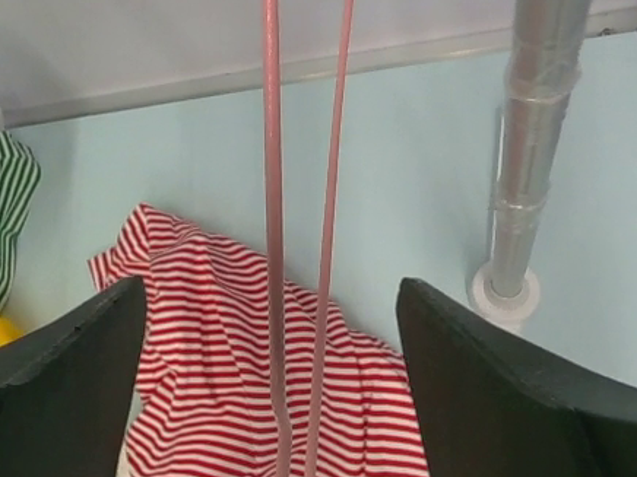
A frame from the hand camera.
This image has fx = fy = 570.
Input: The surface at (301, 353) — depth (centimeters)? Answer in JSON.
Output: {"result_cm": 50.0}
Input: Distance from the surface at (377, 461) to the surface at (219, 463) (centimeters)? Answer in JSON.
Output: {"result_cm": 13.5}
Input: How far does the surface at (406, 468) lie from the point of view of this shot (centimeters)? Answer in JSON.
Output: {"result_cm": 47.0}
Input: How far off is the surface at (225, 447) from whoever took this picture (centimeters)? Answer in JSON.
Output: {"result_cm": 49.6}
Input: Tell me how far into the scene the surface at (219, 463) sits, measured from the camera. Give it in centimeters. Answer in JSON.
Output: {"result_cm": 49.4}
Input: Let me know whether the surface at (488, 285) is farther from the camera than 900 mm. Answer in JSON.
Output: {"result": false}
